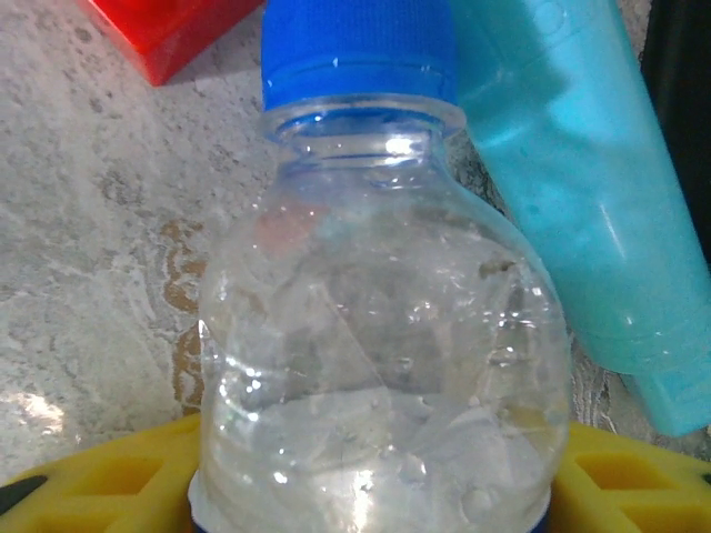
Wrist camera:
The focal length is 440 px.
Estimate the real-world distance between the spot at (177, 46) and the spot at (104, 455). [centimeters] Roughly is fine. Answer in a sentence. Measured in 3D, the distance from the spot at (177, 46) to the spot at (104, 455) is 7 cm.
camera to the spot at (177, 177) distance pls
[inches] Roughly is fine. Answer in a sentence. From the viewpoint of this photo, the spot at (177, 177) is 3 in away.
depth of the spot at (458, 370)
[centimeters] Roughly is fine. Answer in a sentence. From the viewpoint of this photo, the spot at (458, 370) is 5 cm away.
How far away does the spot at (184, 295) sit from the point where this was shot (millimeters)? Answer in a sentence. From where the picture was taken, the spot at (184, 295) is about 88 mm away.
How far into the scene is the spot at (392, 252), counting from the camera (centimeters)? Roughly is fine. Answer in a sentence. Relative to the camera, the spot at (392, 252) sits at a depth of 6 cm.
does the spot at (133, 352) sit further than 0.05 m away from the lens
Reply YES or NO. YES.
